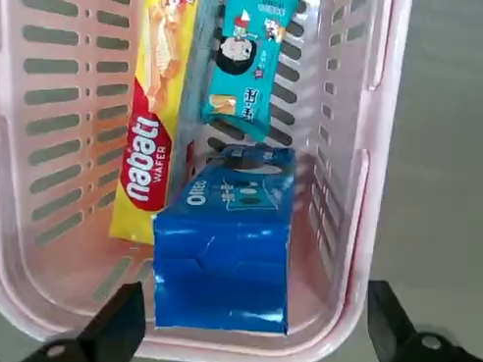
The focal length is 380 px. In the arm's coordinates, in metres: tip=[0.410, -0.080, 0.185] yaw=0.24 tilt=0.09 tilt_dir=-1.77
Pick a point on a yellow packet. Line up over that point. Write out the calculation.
Yellow packet: at (162, 90)
Where the gripper would land: (260, 274)
Gap right in the image ~ -0.064 m
Gap up in the image ~ 0.075 m
Image right, in the arm's axes = (cos(yaw), sin(yaw)) = (cos(0.24), sin(0.24)) = (0.971, 0.238)
Image up, in the arm's axes = (-sin(yaw), cos(yaw)) = (-0.238, 0.971)
Move = gap right * image right + gap up * image up = -0.064 * (0.971, 0.238) + 0.075 * (-0.238, 0.971) = (-0.080, 0.058) m
Goal = tip + move = (0.410, -0.080) + (-0.080, 0.058) = (0.330, -0.022) m
Length of the move = sqrt((-0.080)**2 + 0.058**2) = 0.099 m
Lined up already (within 0.02 m)? 0.099 >= 0.02, so no
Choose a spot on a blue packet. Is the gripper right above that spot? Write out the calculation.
Blue packet: at (225, 252)
Where the gripper would land: (260, 274)
Gap right in the image ~ -0.015 m
Gap up in the image ~ 0.010 m
Image right, in the arm's axes = (cos(yaw), sin(yaw)) = (cos(0.24), sin(0.24)) = (0.971, 0.238)
Image up, in the arm's axes = (-sin(yaw), cos(yaw)) = (-0.238, 0.971)
Move = gap right * image right + gap up * image up = -0.015 * (0.971, 0.238) + 0.010 * (-0.238, 0.971) = (-0.017, 0.006) m
Goal = tip + move = (0.410, -0.080) + (-0.017, 0.006) = (0.393, -0.074) m
Length of the move = sqrt((-0.017)**2 + 0.006**2) = 0.018 m
Lined up (within 0.02 m)? 0.018 < 0.02, so yes
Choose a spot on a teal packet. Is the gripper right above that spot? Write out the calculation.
Teal packet: at (250, 46)
Where the gripper would land: (260, 274)
Gap right in the image ~ -0.018 m
Gap up in the image ~ 0.105 m
Image right, in the arm's axes = (cos(yaw), sin(yaw)) = (cos(0.24), sin(0.24)) = (0.971, 0.238)
Image up, in the arm's axes = (-sin(yaw), cos(yaw)) = (-0.238, 0.971)
Move = gap right * image right + gap up * image up = -0.018 * (0.971, 0.238) + 0.105 * (-0.238, 0.971) = (-0.042, 0.098) m
Goal = tip + move = (0.410, -0.080) + (-0.042, 0.098) = (0.368, 0.018) m
Length of the move = sqrt((-0.042)**2 + 0.098**2) = 0.107 m
Lined up (within 0.02 m)? 0.107 >= 0.02, so no
